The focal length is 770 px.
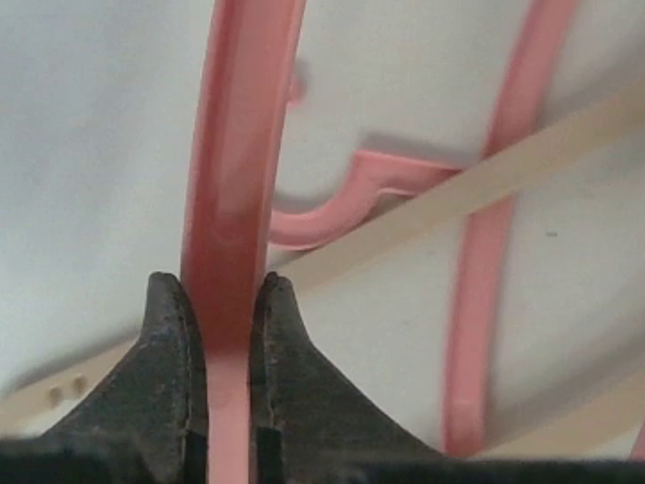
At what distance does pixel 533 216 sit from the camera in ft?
1.002

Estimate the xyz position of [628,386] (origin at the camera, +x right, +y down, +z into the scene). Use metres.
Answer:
(0.108, 0.051, 0.289)

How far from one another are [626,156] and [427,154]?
73mm

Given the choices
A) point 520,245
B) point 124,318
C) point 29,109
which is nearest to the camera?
point 520,245

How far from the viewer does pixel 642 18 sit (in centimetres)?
30.0

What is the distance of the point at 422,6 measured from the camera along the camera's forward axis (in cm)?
32.6

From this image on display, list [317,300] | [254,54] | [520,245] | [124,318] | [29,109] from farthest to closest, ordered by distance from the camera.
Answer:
[29,109]
[124,318]
[317,300]
[520,245]
[254,54]

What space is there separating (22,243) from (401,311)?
0.642ft

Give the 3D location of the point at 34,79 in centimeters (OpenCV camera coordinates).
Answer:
(-15.1, -8.5, 38.7)

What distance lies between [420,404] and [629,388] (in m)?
0.075

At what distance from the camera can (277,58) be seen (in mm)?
118

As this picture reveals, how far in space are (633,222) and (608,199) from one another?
12mm

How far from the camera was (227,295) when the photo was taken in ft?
0.401

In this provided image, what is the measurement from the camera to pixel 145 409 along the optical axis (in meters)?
0.082

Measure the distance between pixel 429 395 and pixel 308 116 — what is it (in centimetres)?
12.7

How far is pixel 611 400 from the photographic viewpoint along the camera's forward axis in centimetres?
29.0

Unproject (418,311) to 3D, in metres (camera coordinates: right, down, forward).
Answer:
(0.037, 0.027, 0.316)

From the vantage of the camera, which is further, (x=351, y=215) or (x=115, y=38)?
(x=115, y=38)

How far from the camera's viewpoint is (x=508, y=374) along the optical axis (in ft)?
0.994

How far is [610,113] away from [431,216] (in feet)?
0.250

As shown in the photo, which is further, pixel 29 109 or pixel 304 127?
pixel 29 109

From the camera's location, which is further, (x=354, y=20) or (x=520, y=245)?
(x=354, y=20)

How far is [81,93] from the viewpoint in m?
0.377
